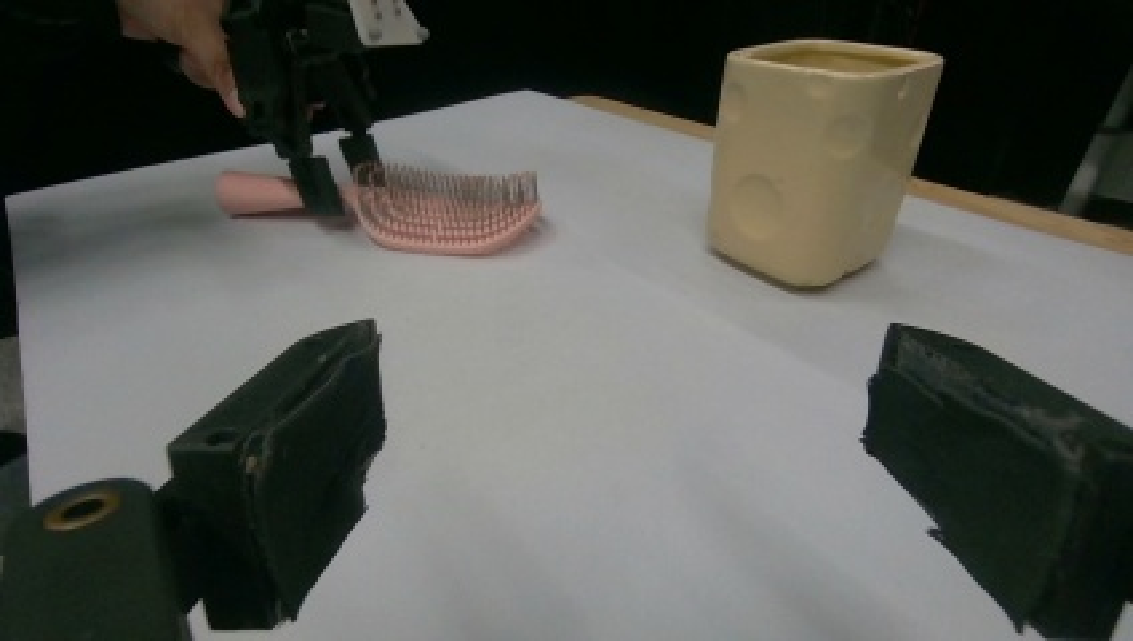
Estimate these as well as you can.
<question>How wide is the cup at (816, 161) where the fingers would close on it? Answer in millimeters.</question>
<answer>about 99 mm</answer>
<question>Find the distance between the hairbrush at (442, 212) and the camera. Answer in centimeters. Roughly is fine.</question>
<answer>about 37 cm</answer>
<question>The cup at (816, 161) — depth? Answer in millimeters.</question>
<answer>about 265 mm</answer>
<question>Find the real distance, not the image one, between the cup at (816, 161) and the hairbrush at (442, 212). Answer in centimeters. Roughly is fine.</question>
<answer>about 22 cm</answer>
